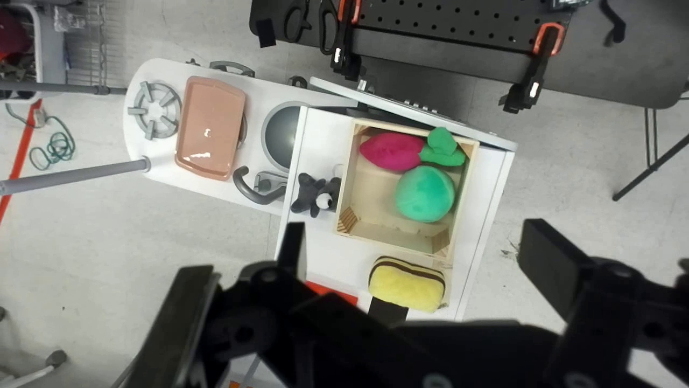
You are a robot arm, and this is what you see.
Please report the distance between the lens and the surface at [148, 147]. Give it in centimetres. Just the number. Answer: 100.6
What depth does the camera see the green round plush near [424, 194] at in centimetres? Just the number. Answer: 41.4
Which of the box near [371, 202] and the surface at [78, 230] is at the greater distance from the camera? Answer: surface at [78, 230]
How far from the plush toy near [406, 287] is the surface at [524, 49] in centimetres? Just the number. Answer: 35.2
